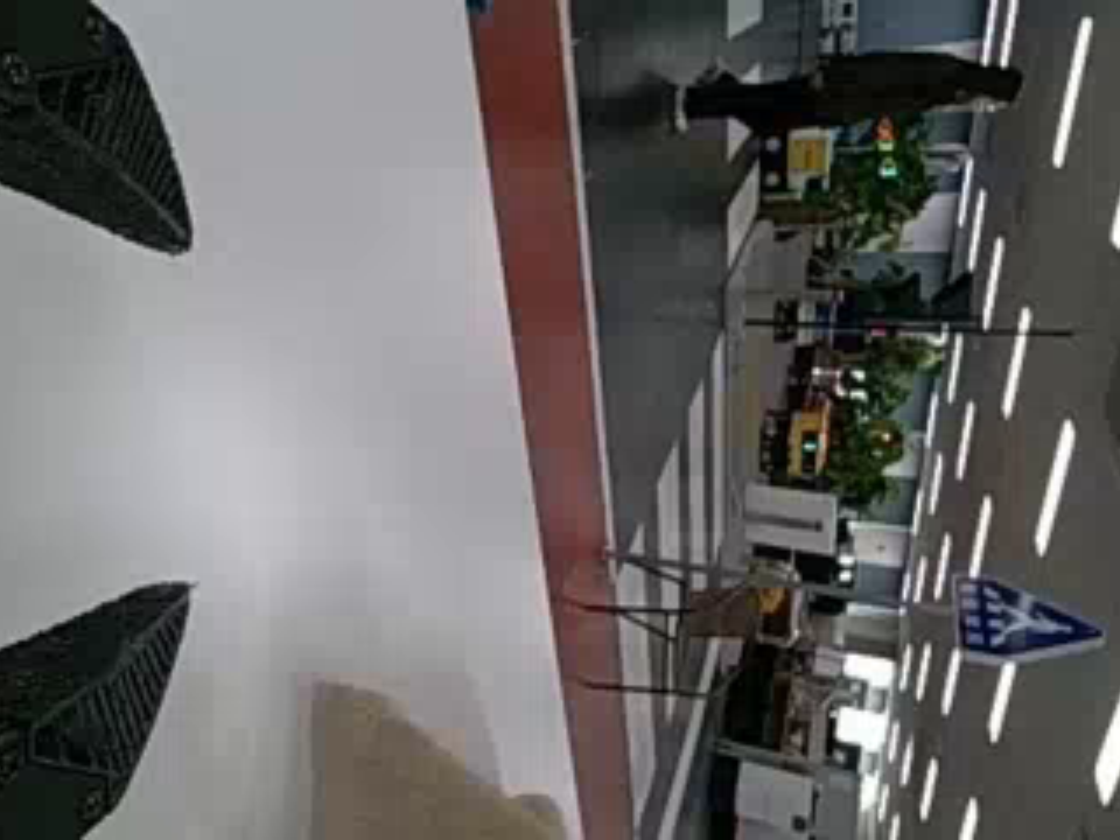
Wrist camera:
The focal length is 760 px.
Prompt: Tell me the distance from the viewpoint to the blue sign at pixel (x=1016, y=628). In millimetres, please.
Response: Looks like 3028mm.

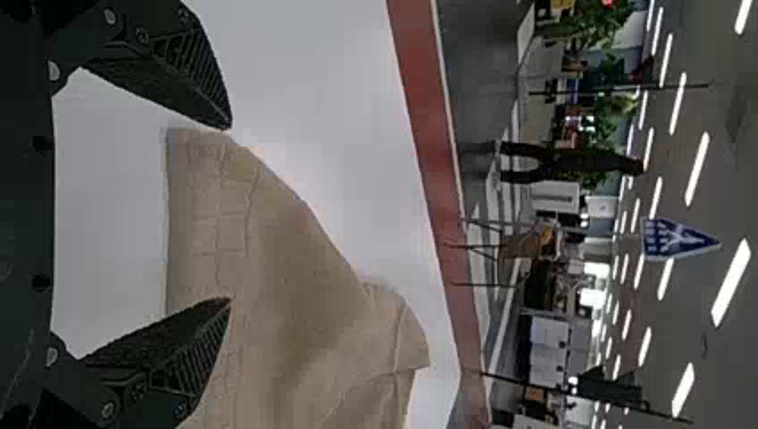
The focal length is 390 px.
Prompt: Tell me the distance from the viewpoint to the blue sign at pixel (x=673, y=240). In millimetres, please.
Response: Looks like 3025mm.

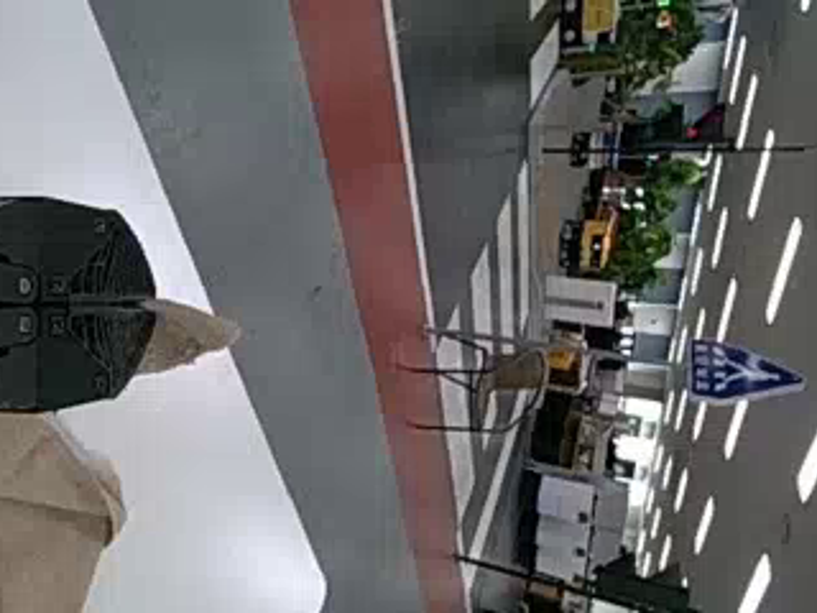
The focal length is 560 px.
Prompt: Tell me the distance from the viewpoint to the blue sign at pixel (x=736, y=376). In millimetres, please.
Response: Looks like 2883mm.

